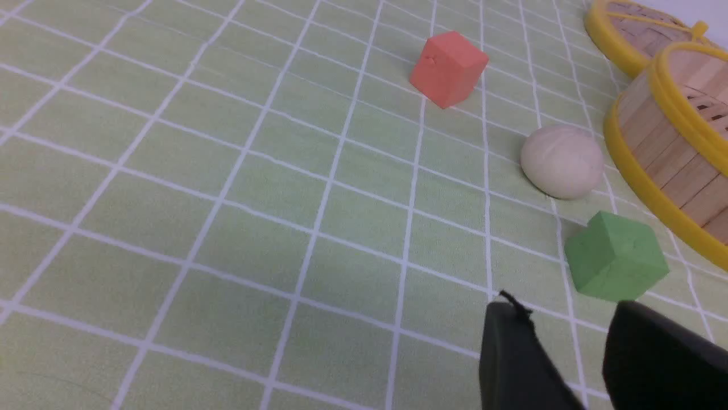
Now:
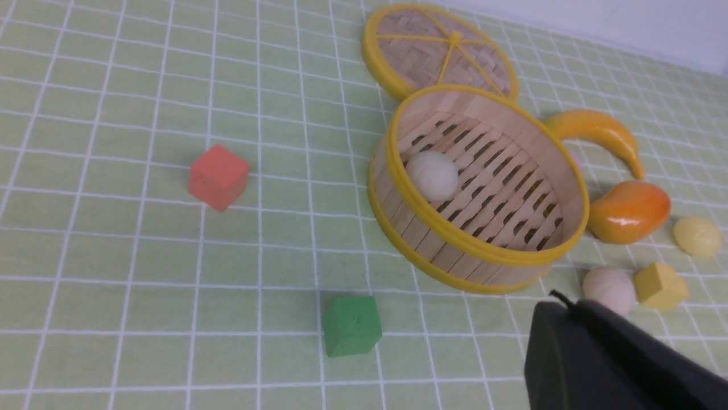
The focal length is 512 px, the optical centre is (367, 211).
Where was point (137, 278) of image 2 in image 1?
[351, 136]
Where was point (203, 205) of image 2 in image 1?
[424, 97]
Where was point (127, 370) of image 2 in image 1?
[332, 218]
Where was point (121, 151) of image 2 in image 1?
[343, 27]
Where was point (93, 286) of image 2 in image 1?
[303, 127]
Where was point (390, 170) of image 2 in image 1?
[659, 102]
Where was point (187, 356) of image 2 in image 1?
[403, 228]
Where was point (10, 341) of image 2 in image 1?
[206, 145]
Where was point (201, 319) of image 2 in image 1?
[419, 198]
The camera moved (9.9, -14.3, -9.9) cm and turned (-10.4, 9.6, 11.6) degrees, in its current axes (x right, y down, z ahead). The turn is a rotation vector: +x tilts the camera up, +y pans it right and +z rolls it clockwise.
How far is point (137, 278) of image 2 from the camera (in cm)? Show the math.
Same point in image 1: (351, 136)
Lens distortion: small
Without the rotation = (351, 136) rotated by (10.4, -9.6, -11.6) degrees = (236, 49)
Parallax in y = 49 - 278 = -229 px
Pixels from centre = 49 - 211 = -162 px
Depth = (focal length * move down - pixels from centre * move ahead) / parallax = (512 * (-14.3) - (-162) * (-9.9)) / (-229) = (-7321.6 - 1603.8) / (-229) = -8925.4 / (-229) = 39.0 cm
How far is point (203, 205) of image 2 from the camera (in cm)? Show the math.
Same point in image 1: (424, 97)
Lens distortion: small
Without the rotation = (424, 97) rotated by (10.4, -9.6, -11.6) degrees = (304, -6)
Parallax in y = -6 - 205 = -211 px
Pixels from centre = -6 - 211 = -217 px
Depth = (focal length * move down - pixels from centre * move ahead) / parallax = (512 * (-14.3) - (-217) * (-9.9)) / (-211) = (-7321.6 - 2148.3) / (-211) = -9469.9 / (-211) = 44.9 cm
